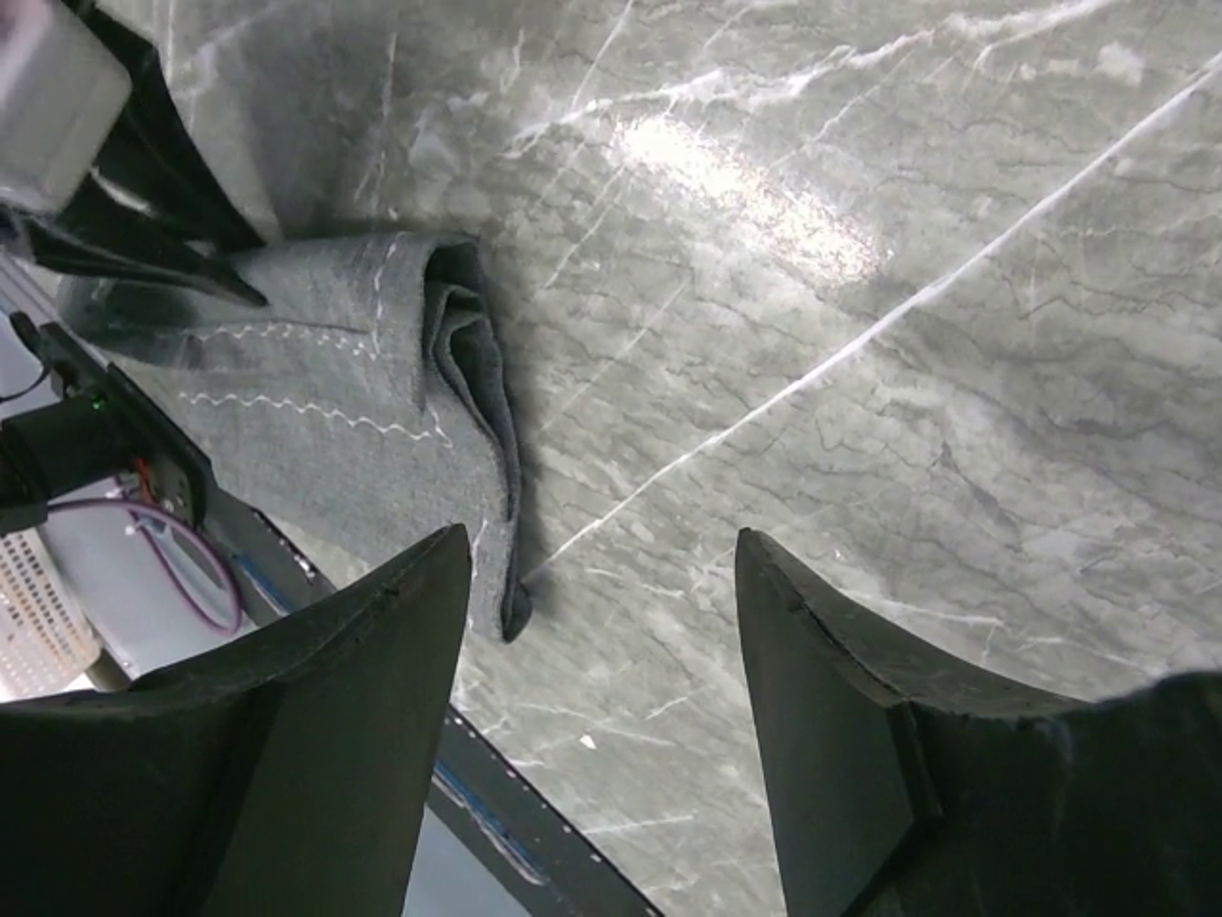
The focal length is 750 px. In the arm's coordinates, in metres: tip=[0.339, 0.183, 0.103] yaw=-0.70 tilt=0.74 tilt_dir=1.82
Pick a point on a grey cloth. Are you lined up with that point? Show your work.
Grey cloth: at (346, 405)
Spot straight below the gripper: (797, 404)
Offset right in the picture ~ -0.204 m
Offset up in the picture ~ -0.046 m
Picture right, in the arm's axes = (cos(yaw), sin(yaw)) = (cos(-0.70), sin(-0.70)) = (0.765, -0.644)
Picture up, in the arm's axes = (-sin(yaw), cos(yaw)) = (0.644, 0.765)
Move = offset right * picture right + offset up * picture up = -0.204 * (0.765, -0.644) + (-0.046) * (0.644, 0.765) = (-0.186, 0.096) m
Goal = tip + move = (0.339, 0.183) + (-0.186, 0.096) = (0.153, 0.279) m
Length of the move = sqrt((-0.186)**2 + 0.096**2) = 0.209 m
Lined up (within 0.02 m)? 0.209 >= 0.02, so no
